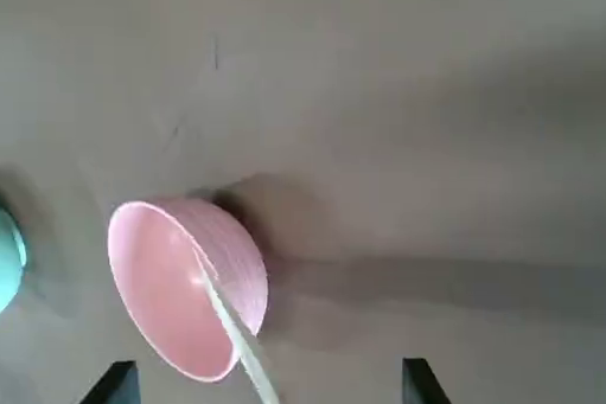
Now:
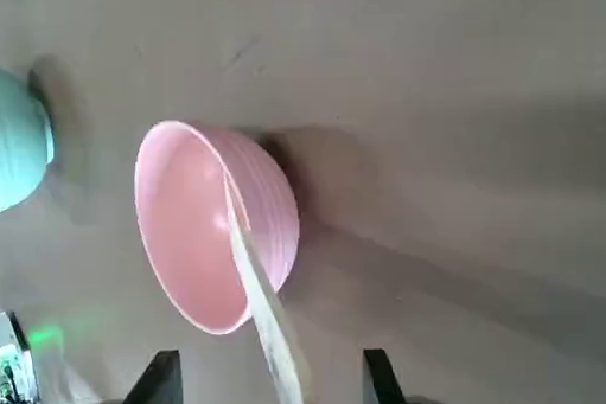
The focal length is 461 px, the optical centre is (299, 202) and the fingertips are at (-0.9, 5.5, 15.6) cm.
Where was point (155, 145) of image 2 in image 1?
[121, 226]
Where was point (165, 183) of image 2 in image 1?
[137, 258]
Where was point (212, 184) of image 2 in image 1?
[179, 248]
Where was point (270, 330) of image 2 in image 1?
[249, 360]
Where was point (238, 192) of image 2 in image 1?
[202, 250]
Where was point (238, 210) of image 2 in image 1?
[206, 265]
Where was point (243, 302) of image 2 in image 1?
[230, 346]
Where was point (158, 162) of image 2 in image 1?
[127, 241]
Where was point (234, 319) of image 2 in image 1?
[225, 364]
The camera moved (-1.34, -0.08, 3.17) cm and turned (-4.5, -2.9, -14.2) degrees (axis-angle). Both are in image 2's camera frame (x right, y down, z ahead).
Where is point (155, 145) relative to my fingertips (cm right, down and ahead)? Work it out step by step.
Match in image 1: (121, 226)
Lens distortion: small
Corrected for the turn = (121, 226) rotated by (4.5, 2.9, 14.2) degrees = (151, 149)
Disparity in x = 151 - 155 = -4 px, too small to triangulate
Depth ~ 26.5 cm
Right of the camera = (x - centre x) * depth / focal length = (155 - 299) * 26.5 / 461 = -8.3 cm
Down from the camera = (y - centre y) * depth / focal length = (145 - 202) * 26.5 / 461 = -3.3 cm
From the fingertips = (right, down, depth) - fingertips = (-8.3, -3.3, 26.5) - (-0.9, 5.5, 15.6) = (-7.4, -8.8, 10.9) cm
Would the fingertips close on that exact spot? no
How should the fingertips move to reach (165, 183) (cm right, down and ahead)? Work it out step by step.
Match in image 1: (137, 258)
Lens distortion: small
Corrected for the turn = (137, 258) rotated by (4.5, 2.9, 14.2) degrees = (159, 184)
Disparity in x = 159 - 165 = -6 px, too small to triangulate
Depth ~ 29.0 cm
Right of the camera = (x - centre x) * depth / focal length = (165 - 299) * 29.0 / 461 = -8.4 cm
Down from the camera = (y - centre y) * depth / focal length = (183 - 202) * 29.0 / 461 = -1.2 cm
From the fingertips = (right, down, depth) - fingertips = (-8.4, -1.2, 29.0) - (-0.9, 5.5, 15.6) = (-7.5, -6.7, 13.4) cm
Would the fingertips close on that exact spot? no
